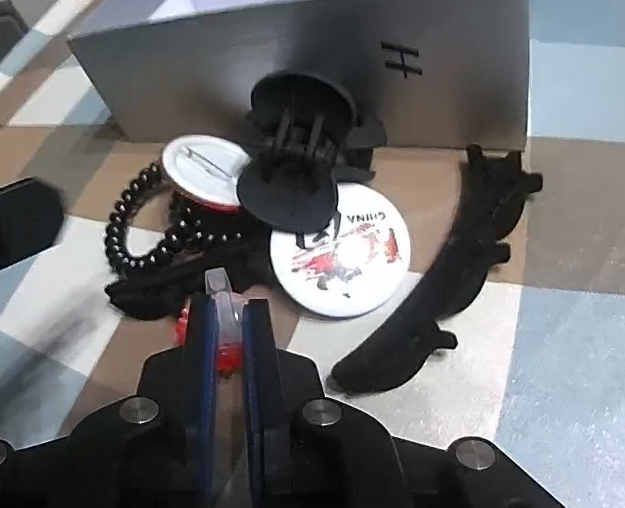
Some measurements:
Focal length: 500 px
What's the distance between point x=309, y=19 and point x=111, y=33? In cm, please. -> 8.4 centimeters
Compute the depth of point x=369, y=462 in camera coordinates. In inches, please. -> 2.8 inches
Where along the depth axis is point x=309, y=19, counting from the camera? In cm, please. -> 14.4 centimeters
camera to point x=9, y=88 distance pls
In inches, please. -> 12.7 inches
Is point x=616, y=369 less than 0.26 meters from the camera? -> yes
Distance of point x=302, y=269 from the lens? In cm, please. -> 14.4 centimeters
